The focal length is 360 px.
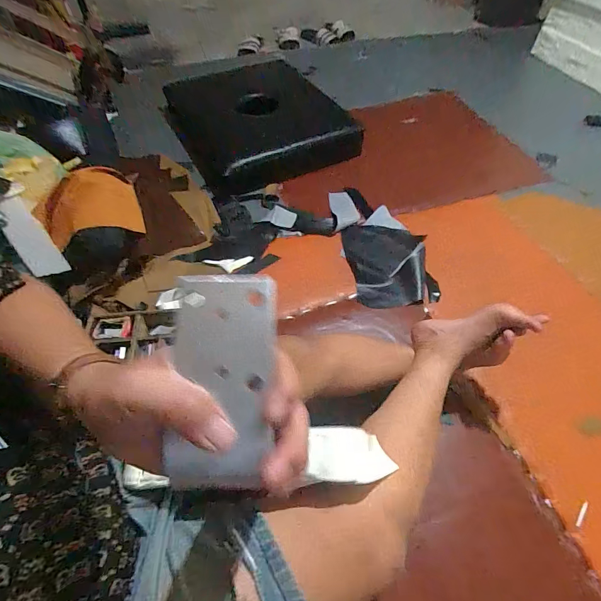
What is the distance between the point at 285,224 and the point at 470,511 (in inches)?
33.56

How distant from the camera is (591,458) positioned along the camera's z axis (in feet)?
2.444

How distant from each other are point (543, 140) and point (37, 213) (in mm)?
1997

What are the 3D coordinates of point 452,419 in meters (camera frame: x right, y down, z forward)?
(0.326, 0.256, 0.776)

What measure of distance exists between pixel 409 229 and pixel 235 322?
102.9 cm

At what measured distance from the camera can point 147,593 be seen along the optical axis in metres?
0.377

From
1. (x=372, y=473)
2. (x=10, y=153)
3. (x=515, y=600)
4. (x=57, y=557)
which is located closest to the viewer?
(x=57, y=557)

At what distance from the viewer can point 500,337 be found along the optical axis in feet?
2.165

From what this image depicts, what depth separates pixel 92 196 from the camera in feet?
2.904

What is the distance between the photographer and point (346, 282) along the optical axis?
99.6 cm

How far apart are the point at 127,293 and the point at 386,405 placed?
66.9cm

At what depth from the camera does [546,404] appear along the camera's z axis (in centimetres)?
80.4

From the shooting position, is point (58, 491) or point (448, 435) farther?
point (448, 435)

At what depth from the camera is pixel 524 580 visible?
609mm

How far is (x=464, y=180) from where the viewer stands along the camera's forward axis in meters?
1.638

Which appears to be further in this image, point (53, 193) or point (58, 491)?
point (53, 193)

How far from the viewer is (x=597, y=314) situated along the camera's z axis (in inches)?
37.61

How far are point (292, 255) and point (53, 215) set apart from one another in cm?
59.2

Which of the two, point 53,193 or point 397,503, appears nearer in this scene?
point 397,503

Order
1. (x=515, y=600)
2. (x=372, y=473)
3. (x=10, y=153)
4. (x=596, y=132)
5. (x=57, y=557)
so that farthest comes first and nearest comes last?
1. (x=596, y=132)
2. (x=10, y=153)
3. (x=515, y=600)
4. (x=372, y=473)
5. (x=57, y=557)

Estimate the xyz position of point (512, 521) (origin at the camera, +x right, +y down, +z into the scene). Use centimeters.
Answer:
(38.6, 40.3, 65.6)

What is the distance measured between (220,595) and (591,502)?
72.9 centimetres

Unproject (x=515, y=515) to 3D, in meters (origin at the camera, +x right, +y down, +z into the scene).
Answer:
(0.394, 0.394, 0.663)
